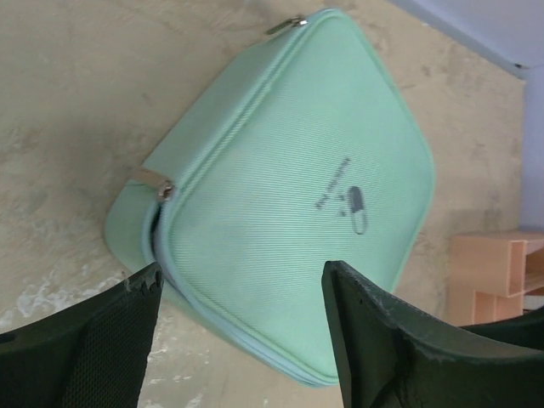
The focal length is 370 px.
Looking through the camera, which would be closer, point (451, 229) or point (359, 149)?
point (359, 149)

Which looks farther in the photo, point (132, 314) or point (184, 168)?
point (184, 168)

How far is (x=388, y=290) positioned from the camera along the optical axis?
0.332 m

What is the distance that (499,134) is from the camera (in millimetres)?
720

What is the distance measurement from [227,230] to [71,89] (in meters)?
0.151

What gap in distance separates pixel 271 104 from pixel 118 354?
0.190m

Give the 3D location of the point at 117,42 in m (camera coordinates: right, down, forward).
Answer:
(-0.116, -0.121, 0.273)

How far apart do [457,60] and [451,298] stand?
0.395 meters

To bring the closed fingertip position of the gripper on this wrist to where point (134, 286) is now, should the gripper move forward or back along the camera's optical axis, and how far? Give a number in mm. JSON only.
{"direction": "back", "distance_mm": 32}

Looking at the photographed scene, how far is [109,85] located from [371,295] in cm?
24.9

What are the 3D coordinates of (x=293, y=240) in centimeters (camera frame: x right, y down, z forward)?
(1.5, 2.6, 25.7)

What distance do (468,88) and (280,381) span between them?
1.870 feet

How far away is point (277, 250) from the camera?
250 mm

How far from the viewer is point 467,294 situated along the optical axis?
1.908 ft

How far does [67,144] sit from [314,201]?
0.180m

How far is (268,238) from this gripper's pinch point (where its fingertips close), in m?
0.098

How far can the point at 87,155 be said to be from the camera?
26.2 centimetres

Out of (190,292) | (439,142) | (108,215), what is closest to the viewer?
(190,292)

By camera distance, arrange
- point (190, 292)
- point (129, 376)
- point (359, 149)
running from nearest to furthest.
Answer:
point (129, 376)
point (190, 292)
point (359, 149)

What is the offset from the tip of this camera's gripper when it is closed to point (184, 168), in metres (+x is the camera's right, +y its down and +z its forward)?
(-0.043, -0.048, 0.071)

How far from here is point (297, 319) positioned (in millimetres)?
266

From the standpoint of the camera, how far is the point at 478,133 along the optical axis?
663mm

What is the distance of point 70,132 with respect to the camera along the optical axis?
10.03 inches

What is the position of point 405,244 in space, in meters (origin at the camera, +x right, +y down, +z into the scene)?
(0.124, 0.038, 0.340)

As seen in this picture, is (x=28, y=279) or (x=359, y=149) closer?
(x=28, y=279)

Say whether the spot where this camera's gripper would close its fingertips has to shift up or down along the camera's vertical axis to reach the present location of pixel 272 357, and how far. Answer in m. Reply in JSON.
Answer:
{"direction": "down", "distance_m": 0.081}

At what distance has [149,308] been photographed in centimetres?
12.8
